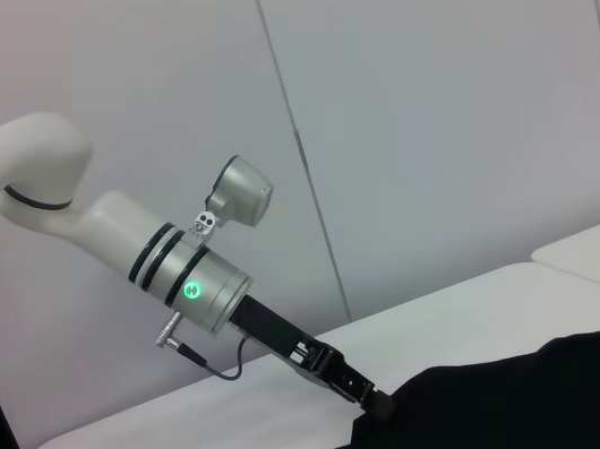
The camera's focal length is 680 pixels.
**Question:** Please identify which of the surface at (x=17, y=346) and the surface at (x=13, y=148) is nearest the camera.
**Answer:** The surface at (x=13, y=148)

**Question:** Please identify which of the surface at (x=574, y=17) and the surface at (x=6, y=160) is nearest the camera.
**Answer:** The surface at (x=6, y=160)

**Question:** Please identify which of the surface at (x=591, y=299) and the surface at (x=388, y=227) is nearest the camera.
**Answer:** The surface at (x=591, y=299)

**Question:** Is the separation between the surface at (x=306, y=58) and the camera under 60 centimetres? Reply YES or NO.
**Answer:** NO

